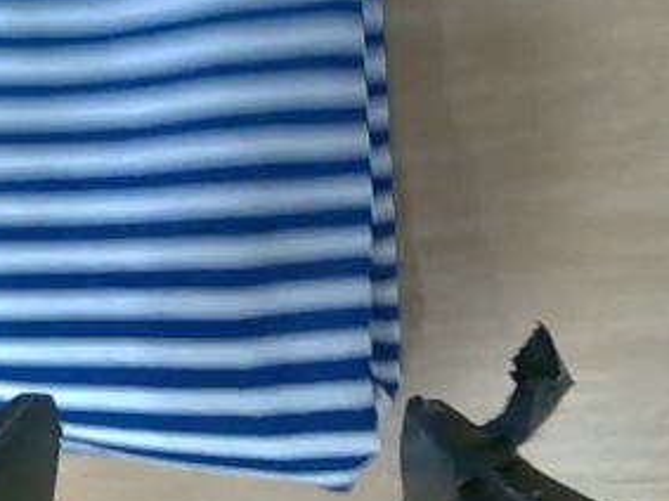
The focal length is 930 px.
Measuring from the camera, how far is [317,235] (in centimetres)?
17.7

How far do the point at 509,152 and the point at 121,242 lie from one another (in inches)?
3.14

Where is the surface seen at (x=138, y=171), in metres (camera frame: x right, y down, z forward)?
(-0.039, -0.016, 0.182)

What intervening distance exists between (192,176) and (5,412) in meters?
0.067

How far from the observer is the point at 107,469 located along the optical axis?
0.243 m

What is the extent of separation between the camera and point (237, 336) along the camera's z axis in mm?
176

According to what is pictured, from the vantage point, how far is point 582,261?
0.193 m

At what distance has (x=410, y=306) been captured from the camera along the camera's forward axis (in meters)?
0.206

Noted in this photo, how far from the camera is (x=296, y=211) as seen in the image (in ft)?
0.580

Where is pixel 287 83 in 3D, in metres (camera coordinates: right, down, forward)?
(-0.009, -0.031, 0.175)

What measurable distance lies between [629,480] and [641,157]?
0.069 m

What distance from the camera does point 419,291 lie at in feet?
0.670

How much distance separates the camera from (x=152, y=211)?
0.181m

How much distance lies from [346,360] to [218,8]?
71 mm

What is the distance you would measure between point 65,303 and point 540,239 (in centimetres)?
9.8

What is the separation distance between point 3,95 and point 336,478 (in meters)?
0.104

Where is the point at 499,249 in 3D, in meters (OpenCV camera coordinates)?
(0.034, 0.000, 0.197)

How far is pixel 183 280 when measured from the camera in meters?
0.179
